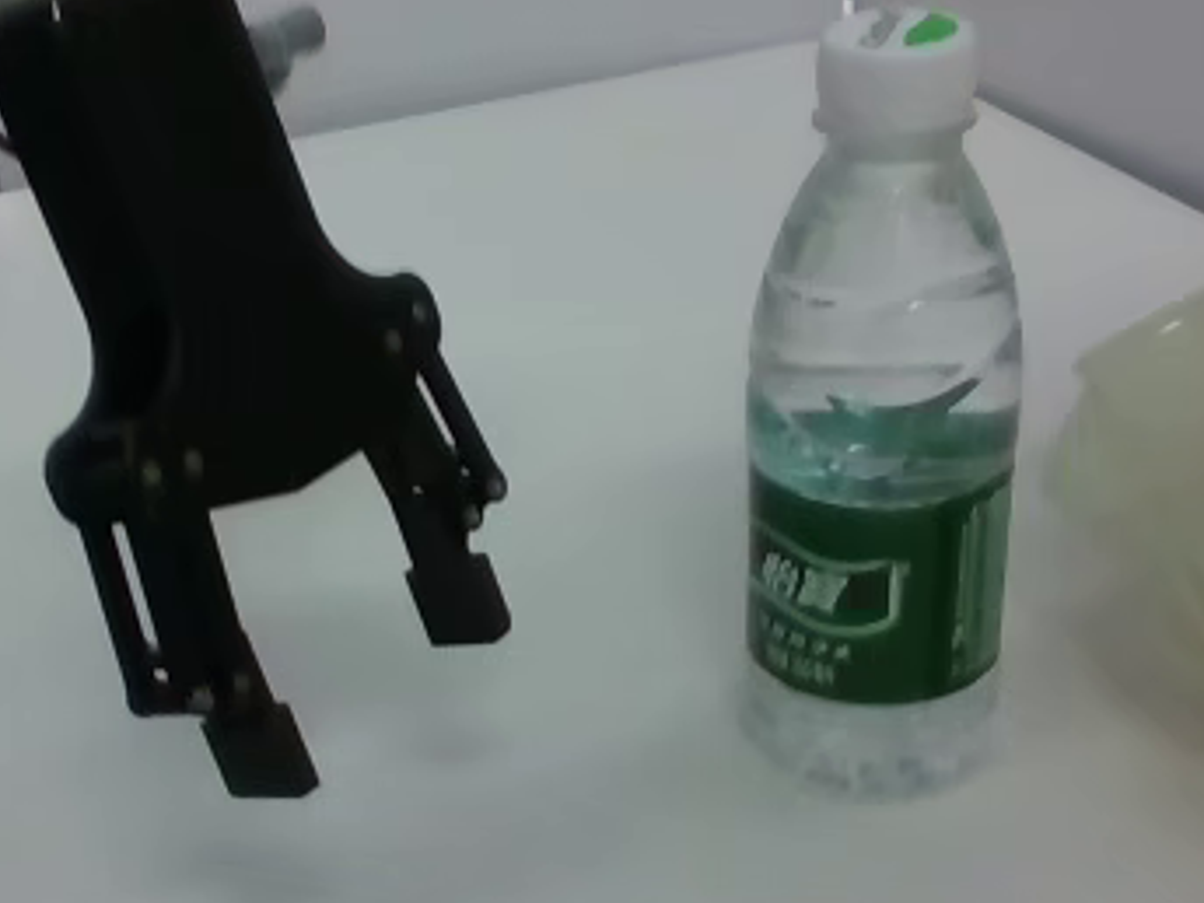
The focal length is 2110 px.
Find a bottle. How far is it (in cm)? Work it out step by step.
Pixel: (883, 344)
Endpoints: (885, 12), (885, 796)
Apparent span = 796 - 12 = 784 px
True span ~ 18.2 cm
Depth = focal length * true span / apparent span = 2110 * 18.2 / 784 = 49.0 cm
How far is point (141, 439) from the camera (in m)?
0.40
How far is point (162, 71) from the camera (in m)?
0.39
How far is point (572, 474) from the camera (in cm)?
65.9
